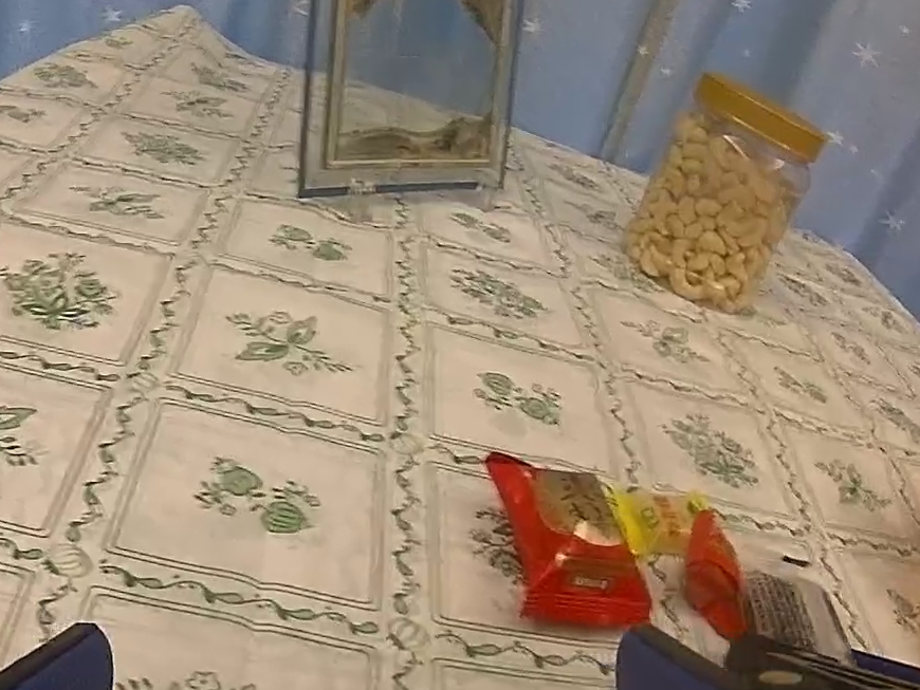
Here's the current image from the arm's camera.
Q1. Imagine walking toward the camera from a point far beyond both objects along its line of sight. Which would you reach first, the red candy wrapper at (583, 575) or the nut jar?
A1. the nut jar

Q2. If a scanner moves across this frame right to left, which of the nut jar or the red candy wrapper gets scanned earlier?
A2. the nut jar

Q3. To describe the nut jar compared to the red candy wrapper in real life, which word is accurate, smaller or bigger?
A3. bigger

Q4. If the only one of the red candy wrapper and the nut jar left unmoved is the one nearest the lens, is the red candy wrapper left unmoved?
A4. yes

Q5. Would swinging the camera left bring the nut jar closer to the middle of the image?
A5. no

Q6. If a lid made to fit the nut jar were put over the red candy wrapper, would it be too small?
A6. no

